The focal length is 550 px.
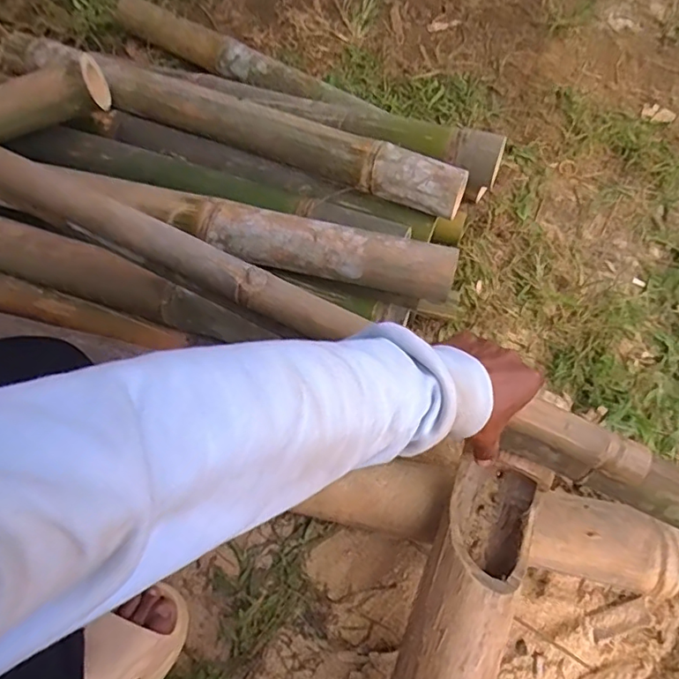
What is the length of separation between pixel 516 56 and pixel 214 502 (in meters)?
0.928

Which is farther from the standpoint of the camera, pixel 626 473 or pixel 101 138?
pixel 101 138

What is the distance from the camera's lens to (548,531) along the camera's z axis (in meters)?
0.589

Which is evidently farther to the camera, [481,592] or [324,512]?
[324,512]

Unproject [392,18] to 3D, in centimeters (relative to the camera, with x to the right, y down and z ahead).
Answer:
(9.1, -55.0, 94.2)

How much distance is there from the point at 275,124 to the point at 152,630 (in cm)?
60.9

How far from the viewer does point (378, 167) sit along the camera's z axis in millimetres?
668

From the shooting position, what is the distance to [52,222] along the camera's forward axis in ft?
1.840

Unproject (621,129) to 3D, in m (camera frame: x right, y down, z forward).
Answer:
(0.449, -0.335, 0.878)

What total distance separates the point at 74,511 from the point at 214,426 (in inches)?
3.08

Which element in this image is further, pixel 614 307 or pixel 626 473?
pixel 614 307

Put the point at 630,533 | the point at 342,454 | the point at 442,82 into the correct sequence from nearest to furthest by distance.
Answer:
1. the point at 342,454
2. the point at 630,533
3. the point at 442,82

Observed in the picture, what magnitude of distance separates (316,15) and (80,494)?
955mm

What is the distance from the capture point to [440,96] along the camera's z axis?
88.9 cm

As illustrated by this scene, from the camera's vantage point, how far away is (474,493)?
0.588m

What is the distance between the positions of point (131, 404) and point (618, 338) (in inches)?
27.49

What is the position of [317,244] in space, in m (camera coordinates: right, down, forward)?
(-0.025, -0.107, 0.622)

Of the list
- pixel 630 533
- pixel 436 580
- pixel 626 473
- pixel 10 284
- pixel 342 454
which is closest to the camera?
pixel 342 454

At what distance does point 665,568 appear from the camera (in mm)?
578

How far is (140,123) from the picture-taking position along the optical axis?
762 millimetres

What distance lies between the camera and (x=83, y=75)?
0.655m

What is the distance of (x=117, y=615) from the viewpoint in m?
0.585

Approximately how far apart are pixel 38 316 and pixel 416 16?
2.556 ft
